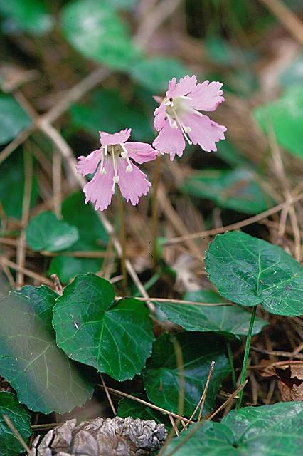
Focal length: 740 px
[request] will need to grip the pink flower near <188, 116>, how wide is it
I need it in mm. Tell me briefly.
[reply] 35 millimeters
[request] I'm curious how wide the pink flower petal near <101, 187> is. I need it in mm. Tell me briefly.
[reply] Looks like 12 millimeters.
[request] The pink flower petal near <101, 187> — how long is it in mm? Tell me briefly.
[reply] around 22 millimeters
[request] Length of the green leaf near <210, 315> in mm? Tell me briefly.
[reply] I'd guess 47 millimeters.
